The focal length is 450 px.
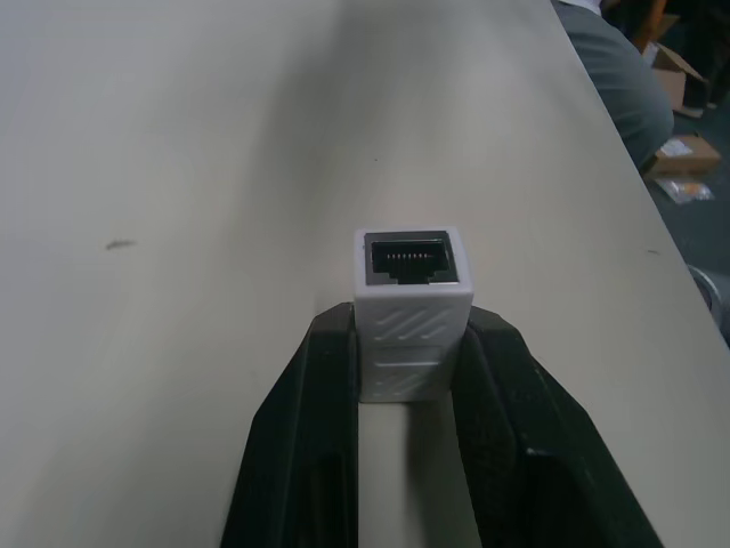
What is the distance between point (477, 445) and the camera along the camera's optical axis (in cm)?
7.3

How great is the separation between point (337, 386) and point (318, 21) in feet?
0.72

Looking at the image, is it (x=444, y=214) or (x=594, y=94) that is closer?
(x=444, y=214)

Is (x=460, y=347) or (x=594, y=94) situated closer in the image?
(x=460, y=347)

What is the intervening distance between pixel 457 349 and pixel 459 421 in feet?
0.04

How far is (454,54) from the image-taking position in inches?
8.41

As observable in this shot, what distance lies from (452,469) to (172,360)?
0.07m

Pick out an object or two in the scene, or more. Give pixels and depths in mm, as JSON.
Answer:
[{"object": "coupler", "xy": [411, 306], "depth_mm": 77}]

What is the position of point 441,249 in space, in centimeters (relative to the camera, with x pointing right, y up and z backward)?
(1.4, 0.5, -8.1)

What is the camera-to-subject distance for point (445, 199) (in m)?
0.15

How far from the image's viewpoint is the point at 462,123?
176 millimetres

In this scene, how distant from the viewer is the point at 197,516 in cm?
8.6

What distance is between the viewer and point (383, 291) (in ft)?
0.25

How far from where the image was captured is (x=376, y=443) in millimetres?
93

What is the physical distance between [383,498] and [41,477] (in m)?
0.07

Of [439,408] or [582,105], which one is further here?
[582,105]

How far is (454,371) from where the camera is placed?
8.8 centimetres

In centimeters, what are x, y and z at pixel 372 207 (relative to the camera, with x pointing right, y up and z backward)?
(0.2, 2.2, -14.4)
